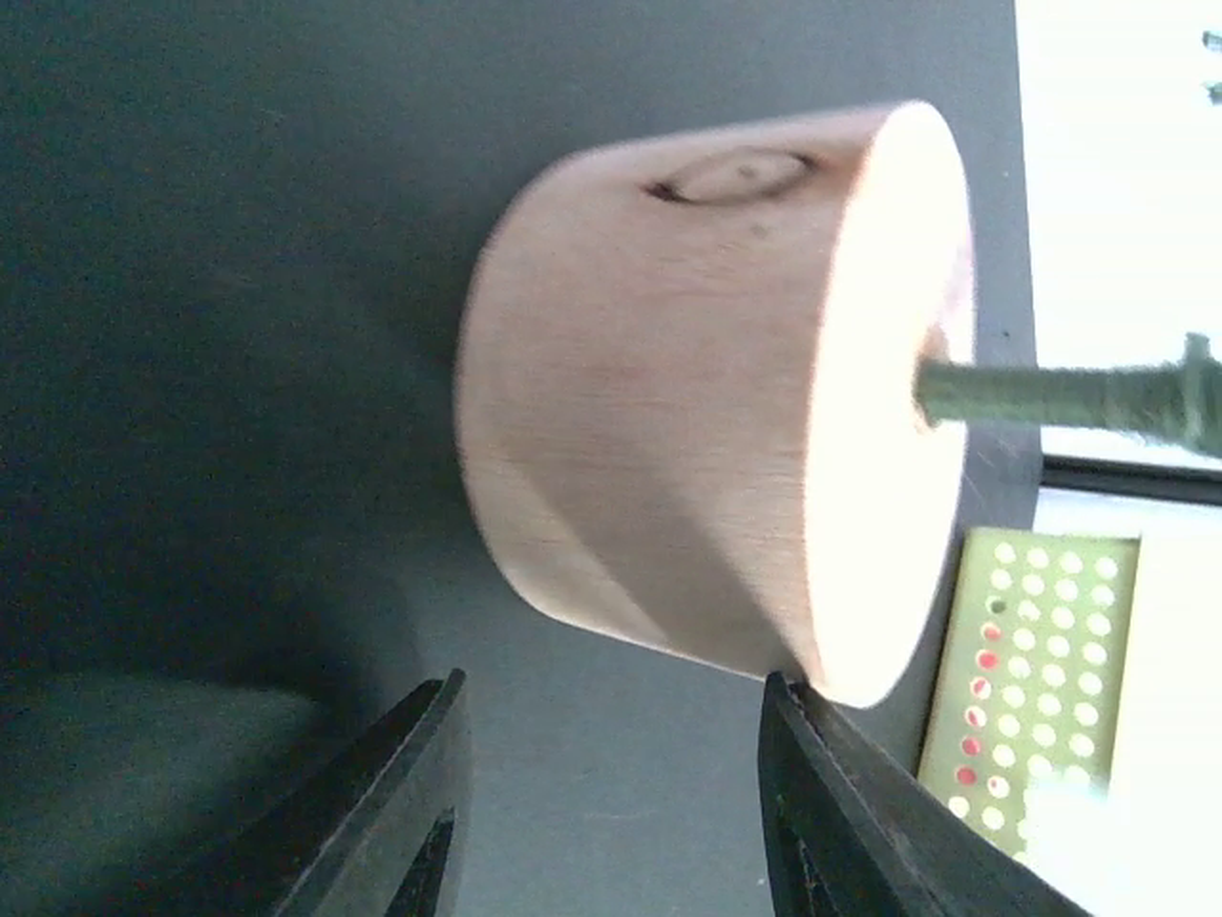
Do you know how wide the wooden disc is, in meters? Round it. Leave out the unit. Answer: 0.06
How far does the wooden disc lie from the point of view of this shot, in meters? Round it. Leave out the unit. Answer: 0.08
